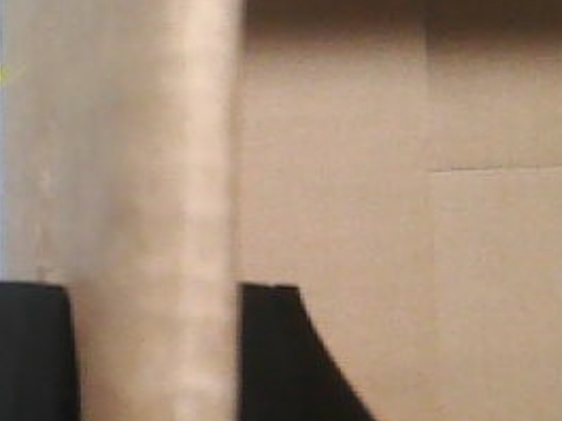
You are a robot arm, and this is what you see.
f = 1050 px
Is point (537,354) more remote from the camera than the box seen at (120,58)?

Yep.

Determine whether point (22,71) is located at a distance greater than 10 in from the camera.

Nope.

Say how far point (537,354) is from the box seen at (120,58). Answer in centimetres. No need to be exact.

29 cm.

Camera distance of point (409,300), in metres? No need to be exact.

0.35 m.

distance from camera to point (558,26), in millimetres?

363 mm.

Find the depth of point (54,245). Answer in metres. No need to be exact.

0.13 m.

